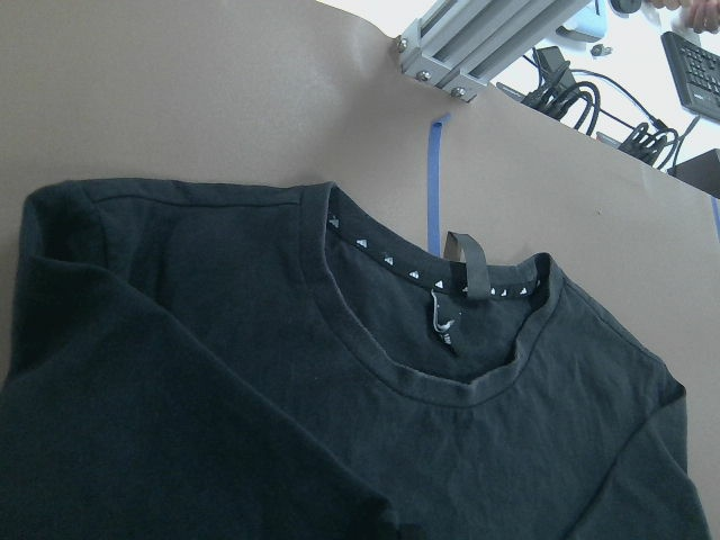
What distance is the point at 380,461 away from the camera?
281 millimetres

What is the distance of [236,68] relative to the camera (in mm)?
303

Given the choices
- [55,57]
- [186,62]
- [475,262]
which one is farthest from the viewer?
[475,262]

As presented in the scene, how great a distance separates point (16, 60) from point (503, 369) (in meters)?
0.315

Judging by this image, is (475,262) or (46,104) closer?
(46,104)

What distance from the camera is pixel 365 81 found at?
352 mm

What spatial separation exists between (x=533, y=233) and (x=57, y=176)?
32.0 centimetres

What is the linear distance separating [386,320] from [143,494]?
0.158 meters

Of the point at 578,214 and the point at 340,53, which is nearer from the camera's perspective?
the point at 340,53

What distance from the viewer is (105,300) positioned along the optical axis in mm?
214

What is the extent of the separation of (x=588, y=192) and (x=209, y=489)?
1.295 ft

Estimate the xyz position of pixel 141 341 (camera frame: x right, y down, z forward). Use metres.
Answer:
(-0.089, 0.028, 0.213)

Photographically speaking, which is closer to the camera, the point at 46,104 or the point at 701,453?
the point at 46,104

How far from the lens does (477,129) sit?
15.73 inches

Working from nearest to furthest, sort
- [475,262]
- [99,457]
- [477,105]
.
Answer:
[99,457]
[475,262]
[477,105]

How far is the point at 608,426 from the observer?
0.383m

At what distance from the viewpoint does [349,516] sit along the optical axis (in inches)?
8.01

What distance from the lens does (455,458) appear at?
0.306m

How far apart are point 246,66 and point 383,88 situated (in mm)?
98

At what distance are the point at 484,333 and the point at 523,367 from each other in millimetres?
40

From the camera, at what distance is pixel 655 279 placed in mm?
478

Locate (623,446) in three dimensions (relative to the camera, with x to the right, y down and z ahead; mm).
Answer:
(195, 128, 386)

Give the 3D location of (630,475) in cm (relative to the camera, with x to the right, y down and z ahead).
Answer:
(19.5, 14.6, 37.7)
